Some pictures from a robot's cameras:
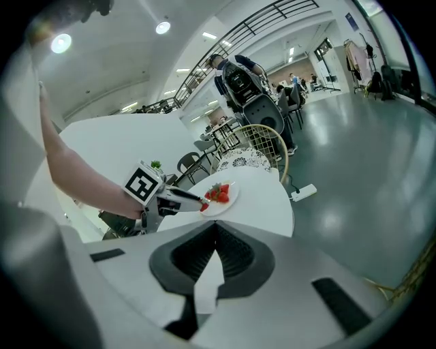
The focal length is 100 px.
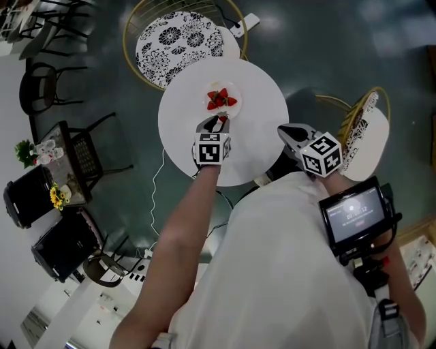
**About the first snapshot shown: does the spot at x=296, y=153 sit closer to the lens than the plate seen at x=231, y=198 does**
no

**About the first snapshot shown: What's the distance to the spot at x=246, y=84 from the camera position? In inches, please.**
31.8 inches

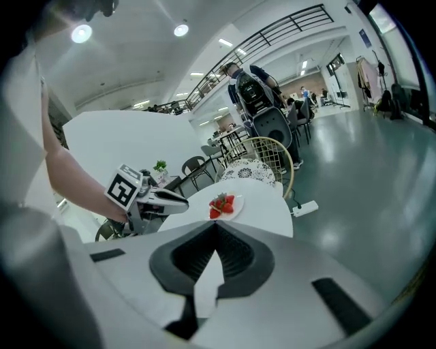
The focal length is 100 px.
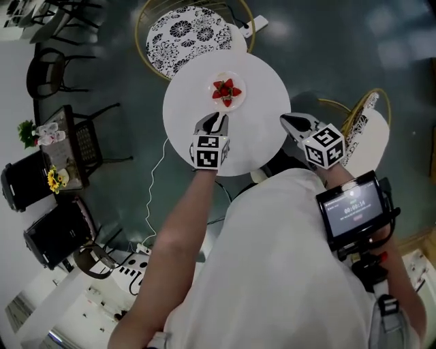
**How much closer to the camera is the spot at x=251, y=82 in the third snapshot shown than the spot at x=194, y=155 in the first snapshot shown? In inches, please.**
67.3 inches

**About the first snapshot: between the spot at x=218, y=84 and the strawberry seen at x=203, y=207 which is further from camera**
the spot at x=218, y=84

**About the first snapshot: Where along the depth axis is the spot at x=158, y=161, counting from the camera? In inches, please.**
55.4 inches

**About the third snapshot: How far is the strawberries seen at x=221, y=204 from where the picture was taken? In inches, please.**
12.0 inches

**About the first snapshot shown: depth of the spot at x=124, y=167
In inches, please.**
87.7 inches

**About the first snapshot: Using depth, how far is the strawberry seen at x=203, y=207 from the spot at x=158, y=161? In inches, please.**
55.6 inches

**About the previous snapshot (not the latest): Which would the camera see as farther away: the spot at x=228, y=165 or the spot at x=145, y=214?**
the spot at x=228, y=165

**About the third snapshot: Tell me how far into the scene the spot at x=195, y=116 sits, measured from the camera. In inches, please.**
211.1 inches

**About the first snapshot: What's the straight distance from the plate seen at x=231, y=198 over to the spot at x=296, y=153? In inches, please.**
57.7 inches

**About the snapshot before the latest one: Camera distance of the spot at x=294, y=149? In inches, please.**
50.1 inches

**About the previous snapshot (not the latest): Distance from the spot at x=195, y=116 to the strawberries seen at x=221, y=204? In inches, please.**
244.9 inches

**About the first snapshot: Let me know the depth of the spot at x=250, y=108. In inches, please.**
36.5 inches

